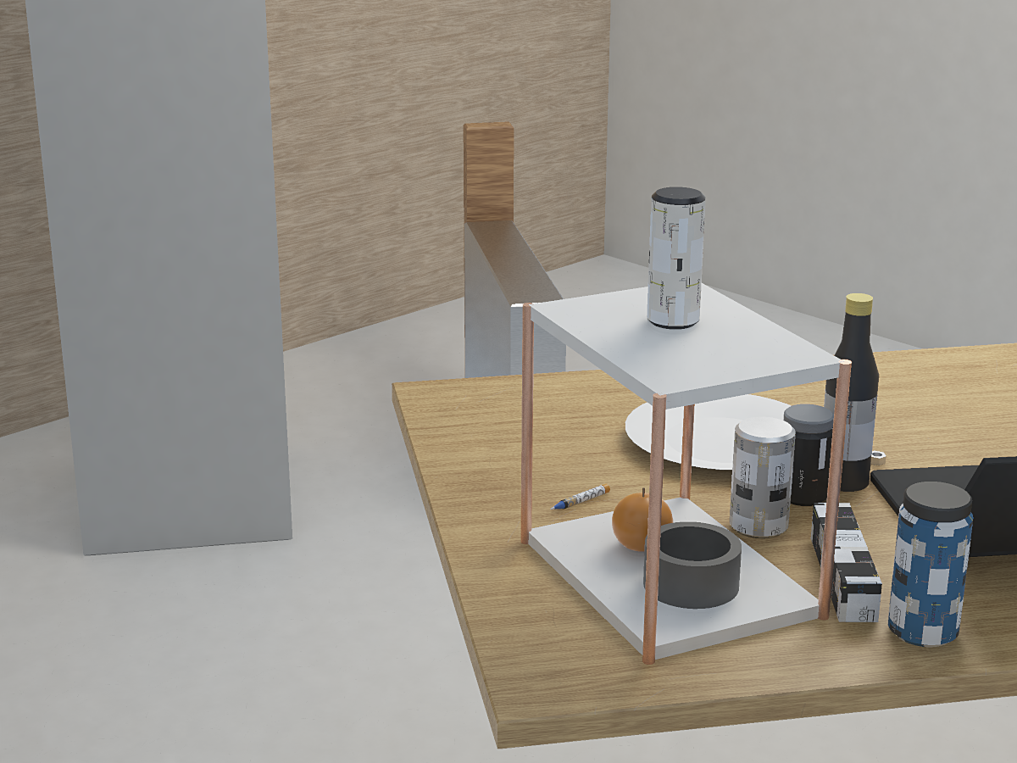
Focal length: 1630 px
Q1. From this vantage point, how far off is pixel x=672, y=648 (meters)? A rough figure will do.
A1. 1.6

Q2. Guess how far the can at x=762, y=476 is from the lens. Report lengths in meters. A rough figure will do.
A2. 1.8

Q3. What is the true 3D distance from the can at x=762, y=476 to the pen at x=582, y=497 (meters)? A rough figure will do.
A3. 0.2

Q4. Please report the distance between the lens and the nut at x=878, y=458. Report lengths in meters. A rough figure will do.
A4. 2.0

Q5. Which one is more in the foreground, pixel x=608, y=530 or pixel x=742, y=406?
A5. pixel x=608, y=530

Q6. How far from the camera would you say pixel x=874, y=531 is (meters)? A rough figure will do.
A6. 1.8

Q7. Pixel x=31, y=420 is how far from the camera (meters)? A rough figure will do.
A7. 4.0

